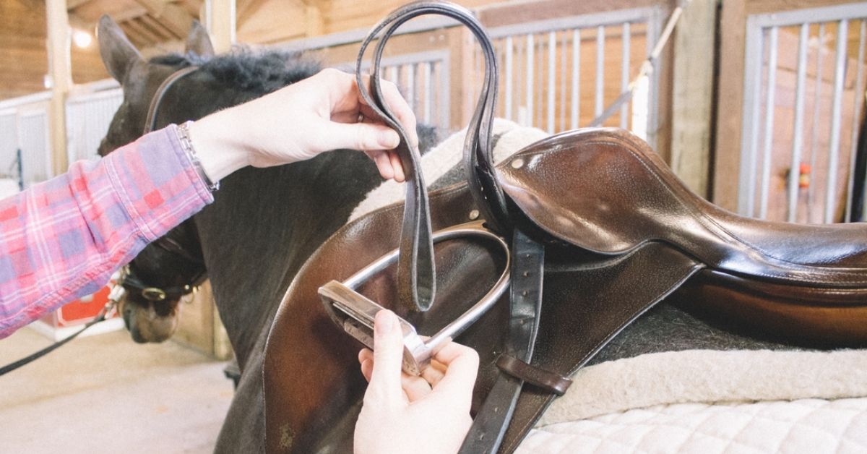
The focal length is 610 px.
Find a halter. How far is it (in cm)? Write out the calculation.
Location: (164, 238)
Endpoints: (164, 299), (169, 76)
Size in the image = sqrt((169 - 164)^2 + (299 - 76)^2) = 223 px
True size: about 51.0 cm
Distance from the camera = focal length * true size / size in the image = 610 * 51.0 / 223 = 139.5 cm
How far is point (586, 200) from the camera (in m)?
0.749
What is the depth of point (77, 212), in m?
0.743
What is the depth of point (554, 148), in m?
0.781
